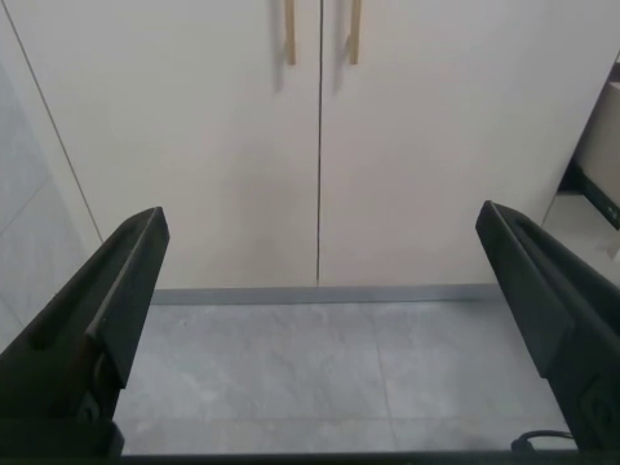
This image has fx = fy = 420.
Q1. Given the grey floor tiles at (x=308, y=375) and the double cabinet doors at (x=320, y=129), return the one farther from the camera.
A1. I think the grey floor tiles.

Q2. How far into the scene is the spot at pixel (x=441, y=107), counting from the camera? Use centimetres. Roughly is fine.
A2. Its depth is about 63 centimetres.

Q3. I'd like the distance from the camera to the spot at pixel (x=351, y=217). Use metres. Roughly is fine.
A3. 0.77 metres.

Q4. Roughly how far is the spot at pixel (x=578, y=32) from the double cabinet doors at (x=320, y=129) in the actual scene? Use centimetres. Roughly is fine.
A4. Looks like 37 centimetres.

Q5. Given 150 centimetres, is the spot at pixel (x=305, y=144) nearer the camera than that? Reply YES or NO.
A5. YES

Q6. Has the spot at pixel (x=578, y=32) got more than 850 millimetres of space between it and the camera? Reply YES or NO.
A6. NO

